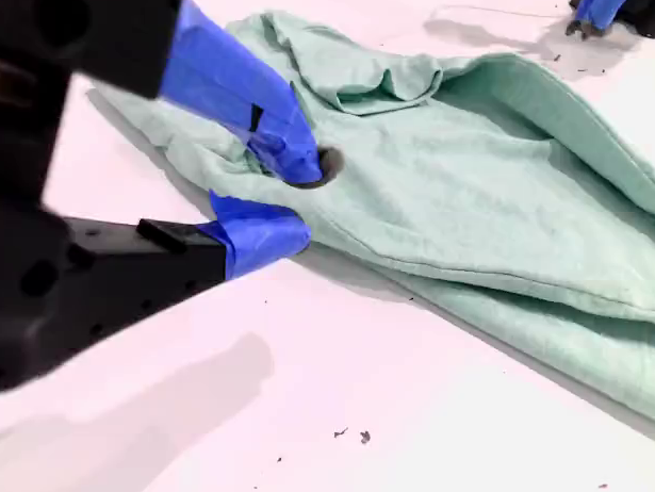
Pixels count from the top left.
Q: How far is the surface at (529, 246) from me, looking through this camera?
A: 19.7 cm
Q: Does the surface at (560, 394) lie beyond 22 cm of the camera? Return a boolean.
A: false
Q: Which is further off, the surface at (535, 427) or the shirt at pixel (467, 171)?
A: the shirt at pixel (467, 171)
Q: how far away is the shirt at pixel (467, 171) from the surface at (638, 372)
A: 12.3 cm
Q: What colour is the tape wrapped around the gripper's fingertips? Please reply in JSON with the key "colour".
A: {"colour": "blue"}
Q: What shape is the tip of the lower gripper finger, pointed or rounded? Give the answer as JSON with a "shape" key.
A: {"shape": "rounded"}
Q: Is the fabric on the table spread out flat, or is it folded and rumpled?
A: It is folded over and rumpled.
